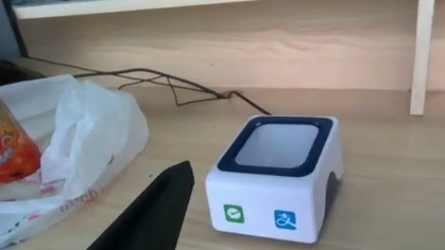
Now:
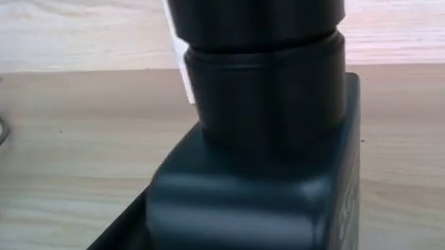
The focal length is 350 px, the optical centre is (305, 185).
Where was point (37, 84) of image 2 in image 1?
[273, 96]
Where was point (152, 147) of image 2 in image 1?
[405, 142]
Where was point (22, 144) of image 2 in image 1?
hidden
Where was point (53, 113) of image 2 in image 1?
hidden
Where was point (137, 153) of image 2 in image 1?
[397, 145]
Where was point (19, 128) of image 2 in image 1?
hidden
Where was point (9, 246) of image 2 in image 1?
[360, 189]
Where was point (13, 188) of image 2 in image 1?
hidden
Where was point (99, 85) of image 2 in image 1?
[323, 99]
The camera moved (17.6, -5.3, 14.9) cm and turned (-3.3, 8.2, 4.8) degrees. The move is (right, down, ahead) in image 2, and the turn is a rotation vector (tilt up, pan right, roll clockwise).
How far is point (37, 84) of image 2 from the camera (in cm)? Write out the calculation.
In image 1: (273, 96)
Lens distortion: small
Without the rotation = (273, 96) rotated by (3.3, -8.2, -4.8) degrees = (212, 77)
Shift in x = 212 - 37 = 175 px
Pixels from centre = 212 - 305 = -93 px
Depth = (focal length × move right - pixels from centre × move ahead) / shift = (350 × 17.6 - (-93) × 14.9) / 175 = (6160 - (-1385.7)) / 175 = 7545.7 / 175 = 43.1 cm
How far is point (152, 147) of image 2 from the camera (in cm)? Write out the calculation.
In image 1: (405, 142)
Lens distortion: small
Without the rotation = (405, 142) rotated by (3.3, -8.2, -4.8) degrees = (349, 117)
Shift in x = 349 - 152 = 197 px
Pixels from centre = 349 - 305 = 44 px
Depth = (focal length × move right - pixels from centre × move ahead) / shift = (350 × 17.6 - 44 × 14.9) / 197 = (6160 - 655.6) / 197 = 5504.4 / 197 = 27.9 cm
